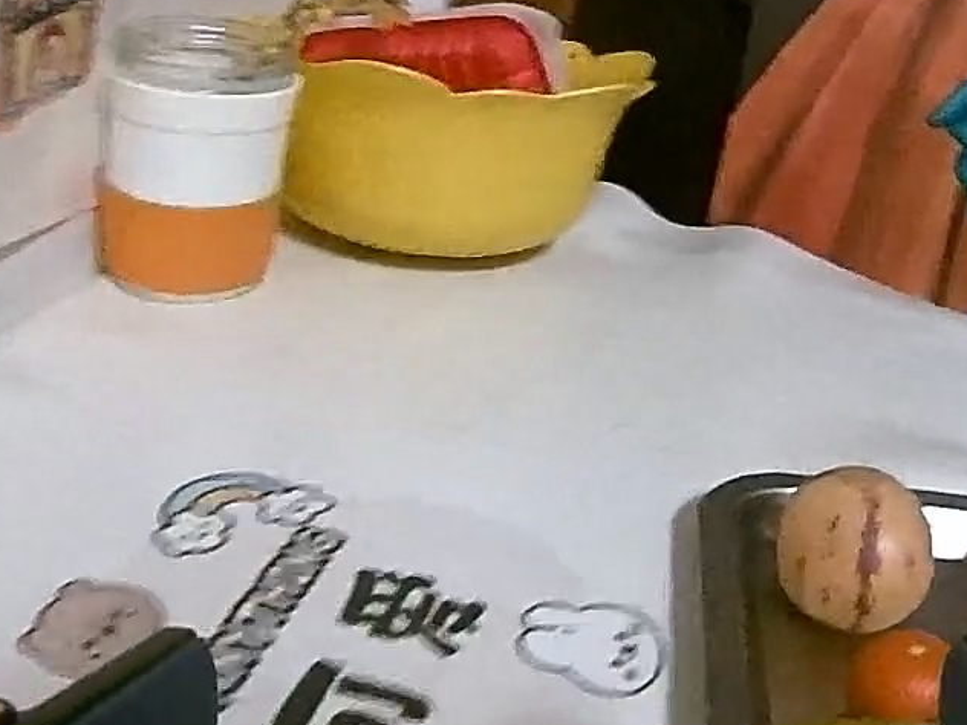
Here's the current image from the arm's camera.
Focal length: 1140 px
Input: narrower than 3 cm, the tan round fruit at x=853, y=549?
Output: no
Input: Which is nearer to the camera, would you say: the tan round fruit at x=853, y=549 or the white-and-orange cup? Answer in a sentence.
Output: That would be the tan round fruit.
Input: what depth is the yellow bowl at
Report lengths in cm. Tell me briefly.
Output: About 49.7 cm from the camera.
